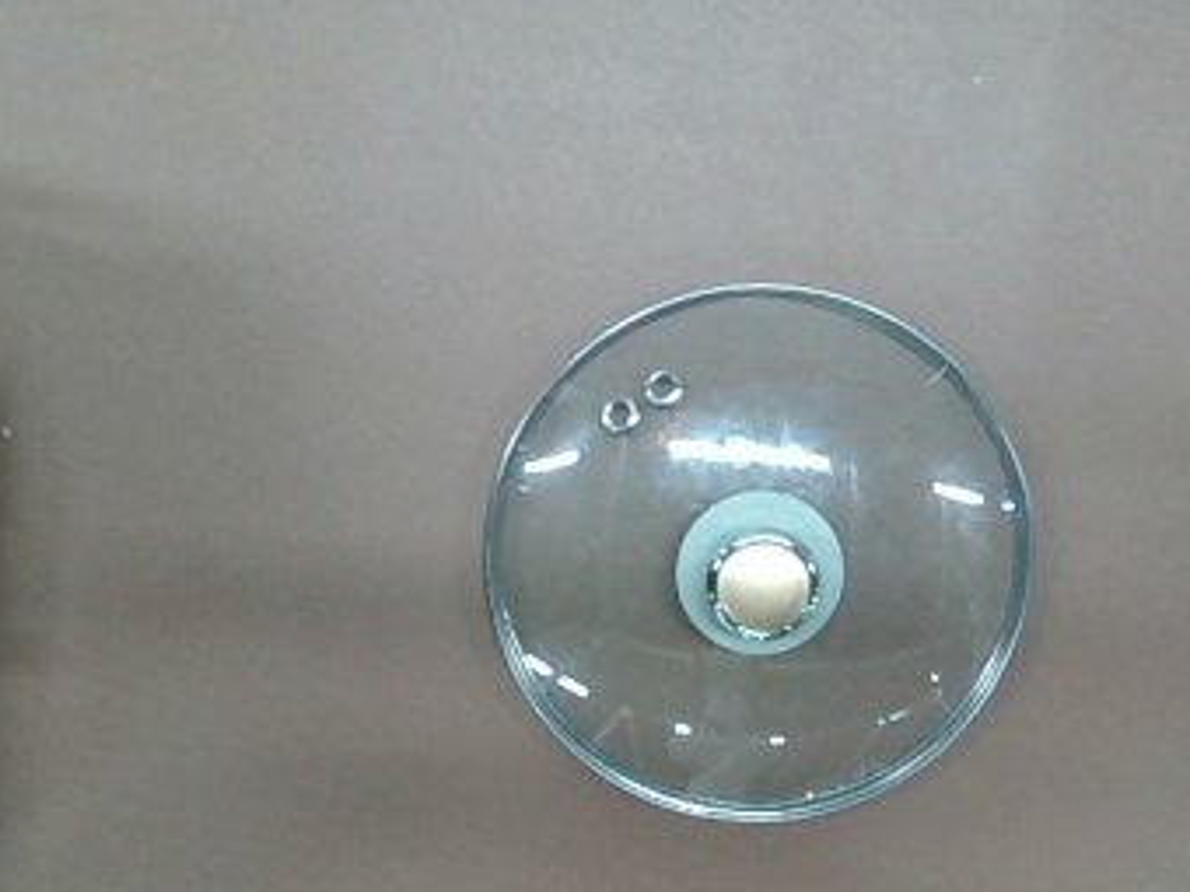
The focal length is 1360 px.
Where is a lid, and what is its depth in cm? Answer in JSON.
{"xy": [761, 515], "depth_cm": 56.8}
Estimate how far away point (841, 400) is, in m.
0.582
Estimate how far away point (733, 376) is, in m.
0.580
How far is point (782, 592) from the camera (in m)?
0.562
